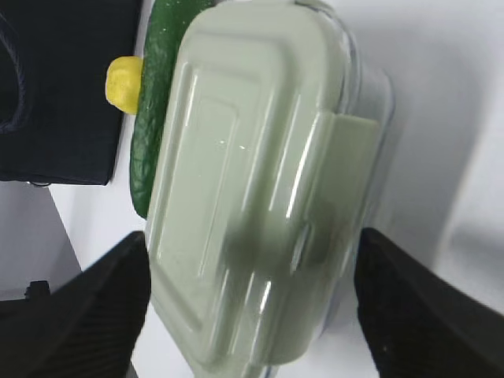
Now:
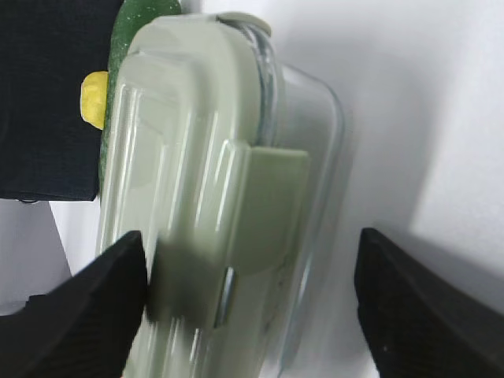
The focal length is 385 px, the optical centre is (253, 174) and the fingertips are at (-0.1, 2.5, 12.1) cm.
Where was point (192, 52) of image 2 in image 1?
[275, 32]
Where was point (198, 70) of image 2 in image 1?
[284, 48]
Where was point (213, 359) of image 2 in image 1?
[283, 307]
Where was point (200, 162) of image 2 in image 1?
[282, 131]
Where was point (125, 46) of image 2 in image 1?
[164, 30]
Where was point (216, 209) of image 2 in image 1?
[296, 176]
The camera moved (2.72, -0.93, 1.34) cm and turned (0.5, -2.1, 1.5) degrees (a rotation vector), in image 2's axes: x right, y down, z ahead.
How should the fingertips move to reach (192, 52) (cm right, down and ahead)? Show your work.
Same point in image 1: (275, 32)
Lens distortion: small
Corrected for the turn = (275, 32) rotated by (-0.5, 2.1, -1.5) degrees = (285, 35)
Disparity in x = 285 - 192 = 93 px
Pixels from centre = 285 - 253 = 32 px
Depth = (focal length * move right - pixels from centre * move ahead) / disparity = (385 * 2.72 - 32 * 1.34) / 93 = (1047.2 - 42.88) / 93 = 1004.32 / 93 = 10.8 cm
Right of the camera = (x - centre x) * depth / focal length = (192 - 253) * 10.8 / 385 = -1.7 cm
Down from the camera = (y - centre y) * depth / focal length = (52 - 174) * 10.8 / 385 = -3.4 cm
Offset = (right, down, depth) - fingertips = (-1.7, -3.4, 10.8) - (-0.1, 2.5, 12.1) = (-1.6, -5.9, -1.3) cm
Between the fingers? no
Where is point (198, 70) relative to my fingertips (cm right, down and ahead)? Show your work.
Same point in image 1: (284, 48)
Lens distortion: small
Corrected for the turn = (284, 48) rotated by (-0.5, 2.1, -1.5) degrees = (295, 50)
Disparity in x = 295 - 198 = 97 px
Pixels from centre = 295 - 253 = 42 px
Depth = (focal length * move right - pixels from centre * move ahead) / disparity = (385 * 2.72 - 42 * 1.34) / 97 = (1047.2 - 56.28) / 97 = 990.92 / 97 = 10.2 cm
Right of the camera = (x - centre x) * depth / focal length = (198 - 253) * 10.2 / 385 = -1.5 cm
Down from the camera = (y - centre y) * depth / focal length = (70 - 174) * 10.2 / 385 = -2.8 cm
Offset = (right, down, depth) - fingertips = (-1.5, -2.8, 10.2) - (-0.1, 2.5, 12.1) = (-1.4, -5.3, -1.9) cm
Between the fingers? no
